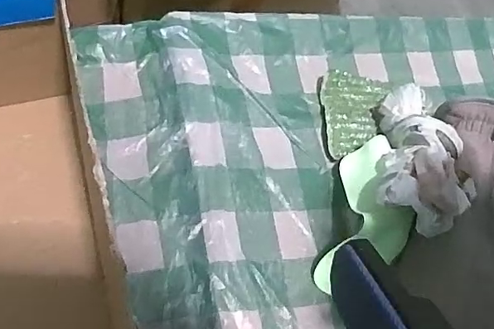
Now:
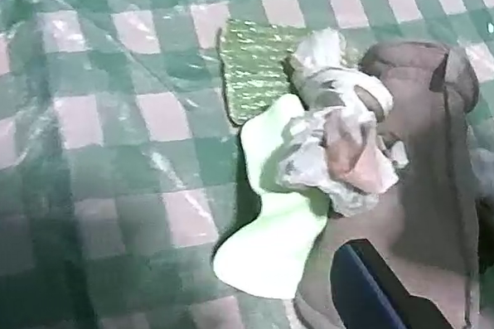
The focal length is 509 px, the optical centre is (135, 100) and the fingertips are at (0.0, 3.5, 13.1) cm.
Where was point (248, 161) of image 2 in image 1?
[346, 188]
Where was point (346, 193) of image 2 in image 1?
[431, 214]
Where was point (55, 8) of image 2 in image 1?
[183, 45]
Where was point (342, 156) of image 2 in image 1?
[429, 184]
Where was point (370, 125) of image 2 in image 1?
[450, 162]
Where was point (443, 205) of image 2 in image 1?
out of view
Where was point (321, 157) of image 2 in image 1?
[413, 183]
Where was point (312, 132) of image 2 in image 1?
[403, 165]
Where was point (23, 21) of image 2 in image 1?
[154, 53]
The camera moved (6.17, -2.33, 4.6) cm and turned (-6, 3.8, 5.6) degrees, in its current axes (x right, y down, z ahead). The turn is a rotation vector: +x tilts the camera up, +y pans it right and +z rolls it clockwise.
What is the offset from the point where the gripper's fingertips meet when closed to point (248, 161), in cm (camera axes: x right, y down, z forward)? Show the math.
Match in image 1: (346, 188)
Lens distortion: too large to triangulate
Estimated depth ≈ 30.0 cm
Right of the camera = (x - centre x) * depth / focal length = (248 - 135) * 30.0 / 509 = 6.7 cm
Down from the camera = (y - centre y) * depth / focal length = (161 - 100) * 30.0 / 509 = 3.6 cm
From the fingertips = (right, down, depth) - fingertips = (6.7, 3.6, 30.0) - (0.0, 3.5, 13.1) = (6.7, 0.1, 16.9) cm
Between the fingers? no
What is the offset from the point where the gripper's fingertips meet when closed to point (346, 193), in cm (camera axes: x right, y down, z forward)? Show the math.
Match in image 1: (431, 214)
Lens distortion: too large to triangulate
Estimated depth ≈ 23.6 cm
Right of the camera ≈ 10.5 cm
Down from the camera ≈ 4.6 cm
From the fingertips = (right, down, depth) - fingertips = (10.5, 4.6, 23.6) - (0.0, 3.5, 13.1) = (10.5, 1.1, 10.5) cm
Between the fingers? no
